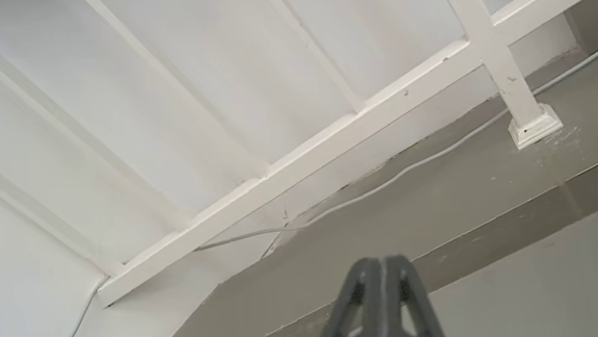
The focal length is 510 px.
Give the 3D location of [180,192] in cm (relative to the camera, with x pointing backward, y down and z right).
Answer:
(-109.3, 5.5, -24.4)

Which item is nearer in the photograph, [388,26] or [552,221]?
[552,221]

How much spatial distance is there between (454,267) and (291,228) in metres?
0.442

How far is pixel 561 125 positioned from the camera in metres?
0.713

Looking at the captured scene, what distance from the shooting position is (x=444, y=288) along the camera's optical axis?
729 mm

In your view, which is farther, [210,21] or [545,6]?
[210,21]

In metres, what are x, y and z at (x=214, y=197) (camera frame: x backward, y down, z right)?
(-1.129, 0.066, -0.180)

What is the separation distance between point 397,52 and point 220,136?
14.87 inches

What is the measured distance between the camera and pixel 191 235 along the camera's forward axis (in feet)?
3.012

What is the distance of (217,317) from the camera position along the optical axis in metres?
1.009

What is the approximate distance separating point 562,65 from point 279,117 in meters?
0.536

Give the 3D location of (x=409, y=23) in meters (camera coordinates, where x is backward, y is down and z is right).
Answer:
(-0.935, -0.259, 0.201)

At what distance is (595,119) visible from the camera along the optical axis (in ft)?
2.213

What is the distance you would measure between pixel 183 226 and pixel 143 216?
0.548 feet

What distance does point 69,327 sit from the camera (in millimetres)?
998

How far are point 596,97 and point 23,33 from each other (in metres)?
0.951

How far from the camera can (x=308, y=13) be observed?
95.1cm

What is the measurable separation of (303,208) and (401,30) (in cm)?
41.2

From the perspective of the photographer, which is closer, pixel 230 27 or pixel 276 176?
pixel 276 176

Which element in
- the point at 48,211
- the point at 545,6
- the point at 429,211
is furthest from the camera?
the point at 48,211

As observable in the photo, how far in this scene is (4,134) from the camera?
0.948 metres

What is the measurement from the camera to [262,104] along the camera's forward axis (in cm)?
104.8

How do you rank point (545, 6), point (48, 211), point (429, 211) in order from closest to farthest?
point (545, 6)
point (429, 211)
point (48, 211)
